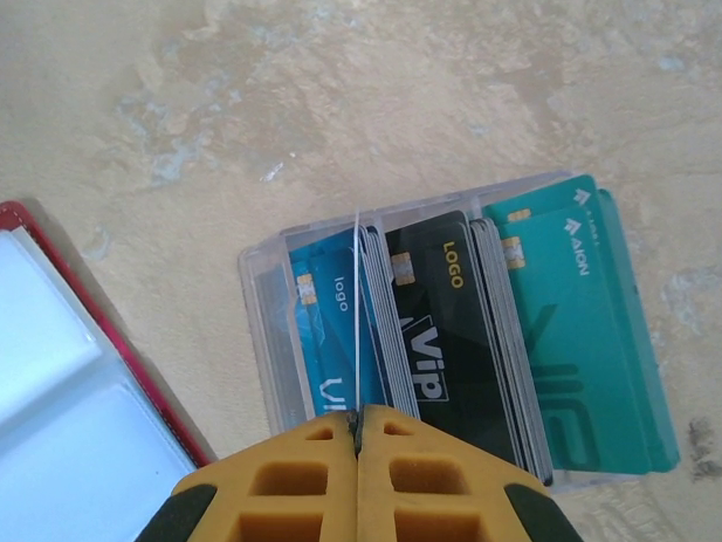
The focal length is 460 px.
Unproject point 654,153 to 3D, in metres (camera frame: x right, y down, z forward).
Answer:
(0.151, -0.060, 0.236)

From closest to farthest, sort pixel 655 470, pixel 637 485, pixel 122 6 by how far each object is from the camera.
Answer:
1. pixel 655 470
2. pixel 122 6
3. pixel 637 485

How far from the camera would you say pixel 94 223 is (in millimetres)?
187

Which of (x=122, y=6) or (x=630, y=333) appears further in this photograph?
(x=122, y=6)

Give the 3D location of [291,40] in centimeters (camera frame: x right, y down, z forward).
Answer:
(-3.2, -10.6, 20.8)

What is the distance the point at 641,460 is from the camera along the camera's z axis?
0.460 ft

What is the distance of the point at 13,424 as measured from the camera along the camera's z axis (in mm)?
169

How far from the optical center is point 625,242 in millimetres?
144

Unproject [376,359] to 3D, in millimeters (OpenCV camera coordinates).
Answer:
(5, 29, 150)

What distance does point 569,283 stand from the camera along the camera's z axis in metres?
0.149

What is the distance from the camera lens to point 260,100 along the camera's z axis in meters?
0.203

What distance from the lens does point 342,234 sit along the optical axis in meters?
0.155

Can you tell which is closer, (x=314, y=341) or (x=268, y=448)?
(x=268, y=448)

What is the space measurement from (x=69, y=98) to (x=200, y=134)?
55 mm

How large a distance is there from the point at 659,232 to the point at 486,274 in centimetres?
14.2

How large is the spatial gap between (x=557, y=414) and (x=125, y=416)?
0.521 feet

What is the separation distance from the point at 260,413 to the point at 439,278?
9.6 centimetres

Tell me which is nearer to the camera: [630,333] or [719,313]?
[630,333]

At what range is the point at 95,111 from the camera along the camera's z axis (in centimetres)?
19.1

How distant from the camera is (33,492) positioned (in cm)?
16.8

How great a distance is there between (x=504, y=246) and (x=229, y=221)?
0.370ft

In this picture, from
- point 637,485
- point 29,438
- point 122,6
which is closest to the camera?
point 29,438

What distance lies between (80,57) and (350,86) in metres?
0.116
